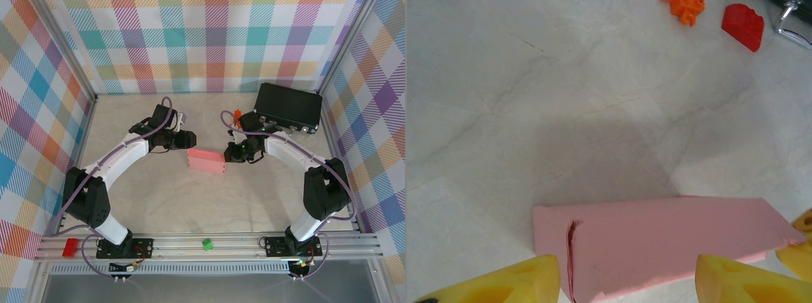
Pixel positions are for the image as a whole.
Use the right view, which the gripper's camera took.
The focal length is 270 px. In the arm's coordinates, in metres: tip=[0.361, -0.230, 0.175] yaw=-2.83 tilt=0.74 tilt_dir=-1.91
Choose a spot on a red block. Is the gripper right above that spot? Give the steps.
Red block: pixel (743, 26)
Spot straight below the gripper: (582, 248)
Offset right in the image ≈ 0.232 m
Offset up in the image ≈ 0.232 m
Image right, in the arm's axes = (cos(yaw), sin(yaw)) = (cos(-2.83), sin(-2.83)) = (-0.952, -0.307)
Image up, in the arm's axes = (-sin(yaw), cos(yaw)) = (0.307, -0.952)
Move = offset right * image right + offset up * image up = 0.232 * (-0.952, -0.307) + 0.232 * (0.307, -0.952) = (-0.150, -0.292) m
Target = tip + move = (0.361, -0.230) + (-0.150, -0.292) = (0.211, -0.522) m
Distance to move = sqrt((-0.150)^2 + (-0.292)^2) = 0.328 m
Lined up (within 0.02 m)? 0.328 >= 0.02, so no
